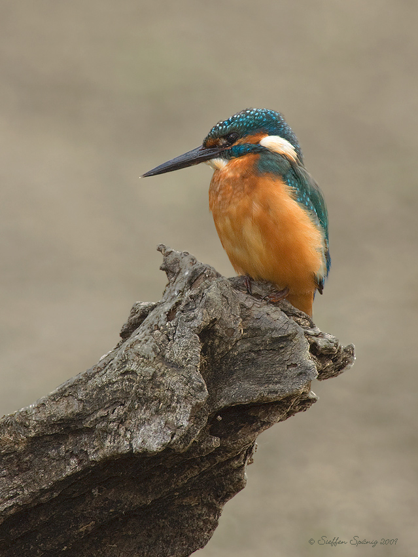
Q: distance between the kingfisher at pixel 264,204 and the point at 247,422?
11 cm
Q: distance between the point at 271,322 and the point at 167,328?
4 cm
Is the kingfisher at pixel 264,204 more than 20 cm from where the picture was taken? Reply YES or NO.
YES
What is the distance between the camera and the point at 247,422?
32 cm
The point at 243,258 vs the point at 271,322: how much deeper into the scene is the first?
7 cm
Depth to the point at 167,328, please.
31 cm
